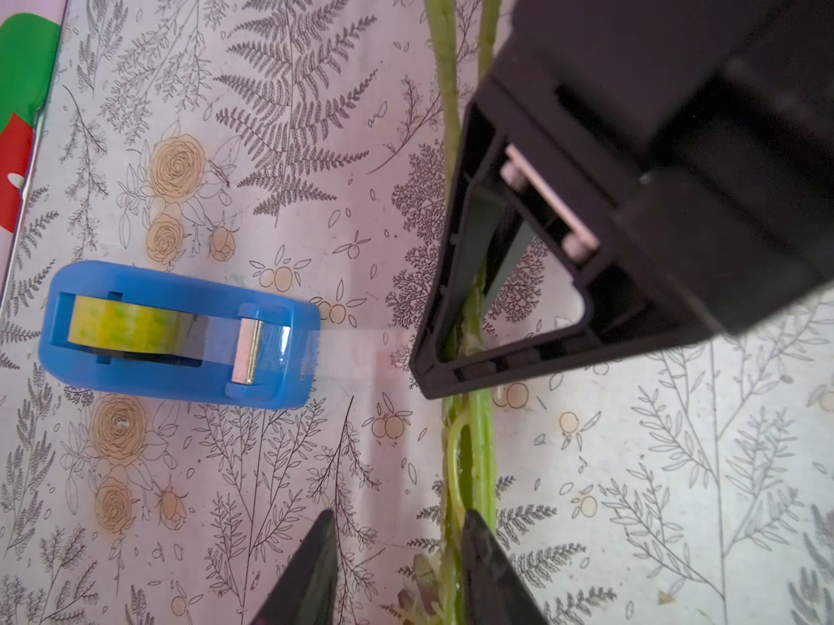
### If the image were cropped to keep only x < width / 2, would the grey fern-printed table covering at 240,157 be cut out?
No.

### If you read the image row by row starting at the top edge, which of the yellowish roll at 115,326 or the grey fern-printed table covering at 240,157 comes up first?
The grey fern-printed table covering.

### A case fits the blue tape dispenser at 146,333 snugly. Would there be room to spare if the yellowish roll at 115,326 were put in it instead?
Yes.

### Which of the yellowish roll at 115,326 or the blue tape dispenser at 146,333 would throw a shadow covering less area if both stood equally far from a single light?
The yellowish roll.

